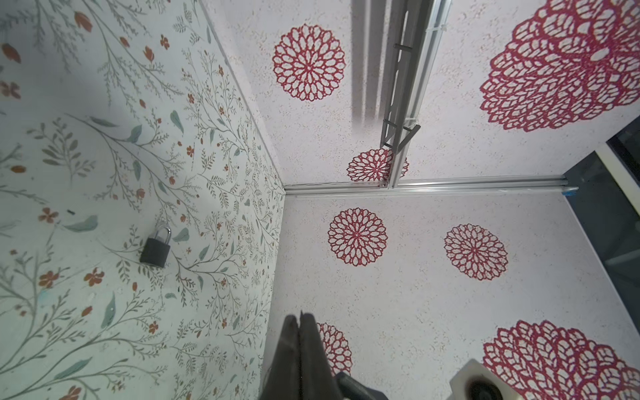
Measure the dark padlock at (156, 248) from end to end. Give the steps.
Real size ≈ 5.2 cm
Edge pixels: (150, 264), (165, 225)
Apparent size = √((165 - 150)² + (264 - 225)²) = 42 px
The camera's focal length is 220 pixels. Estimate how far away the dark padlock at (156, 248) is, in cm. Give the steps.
Distance from the camera = focal length × real size / apparent size = 220 × 5.2 / 42 = 27.2 cm
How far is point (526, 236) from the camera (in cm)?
69.9
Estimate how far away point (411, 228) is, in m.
0.780
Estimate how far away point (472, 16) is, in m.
0.413
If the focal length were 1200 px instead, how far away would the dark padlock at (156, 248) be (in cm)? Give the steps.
Distance from the camera = focal length × real size / apparent size = 1200 × 5.2 / 42 = 148.6 cm
